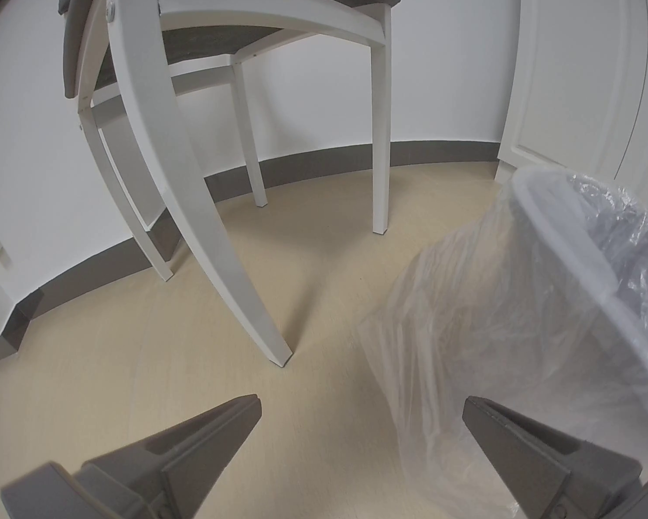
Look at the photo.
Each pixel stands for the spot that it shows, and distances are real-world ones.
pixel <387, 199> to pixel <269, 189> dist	459 mm
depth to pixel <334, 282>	391 mm
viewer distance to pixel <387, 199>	443 mm
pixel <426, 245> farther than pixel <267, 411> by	198 mm
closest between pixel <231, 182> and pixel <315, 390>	pixel <315, 390>
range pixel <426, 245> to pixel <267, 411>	410 mm
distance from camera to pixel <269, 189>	760 mm
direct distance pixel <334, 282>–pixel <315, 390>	187 mm
